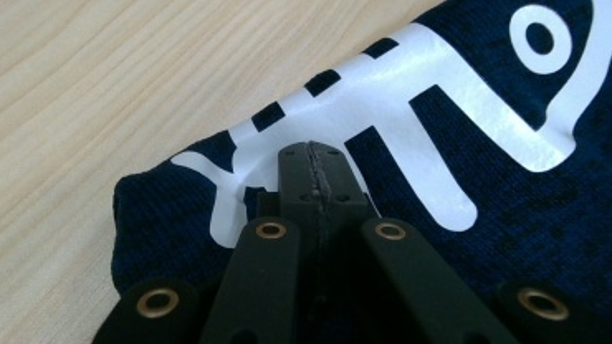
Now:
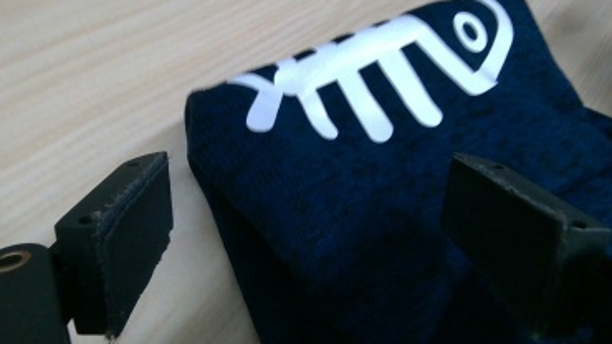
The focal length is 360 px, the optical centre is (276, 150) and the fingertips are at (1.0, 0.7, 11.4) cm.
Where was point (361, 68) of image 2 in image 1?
[348, 139]
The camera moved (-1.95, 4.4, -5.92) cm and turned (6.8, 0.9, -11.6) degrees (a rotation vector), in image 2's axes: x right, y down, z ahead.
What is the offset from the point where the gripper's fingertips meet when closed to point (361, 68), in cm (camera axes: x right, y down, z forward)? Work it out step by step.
Match in image 1: (348, 139)
Lens distortion: small
Without the rotation = (348, 139) rotated by (-6.8, -0.9, 11.6) degrees = (339, 196)
Shift in y = 196 - 68 = 128 px
Pixels from centre = 196 - 150 = 46 px
Depth = (focal length * move down - pixels from centre * move ahead) / shift = (360 * 4.4 - 46 * (-5.92)) / 128 = (1584 - (-272.32)) / 128 = 1856.32 / 128 = 14.5 cm
Right of the camera = (x - centre x) * depth / focal length = (361 - 276) * 14.5 / 360 = 3.4 cm
Down from the camera = (y - centre y) * depth / focal length = (68 - 150) * 14.5 / 360 = -3.3 cm
Offset = (right, down, depth) - fingertips = (3.4, -3.3, 14.5) - (1.0, 0.7, 11.4) = (2.4, -4.0, 3.1) cm
Between the fingers? no
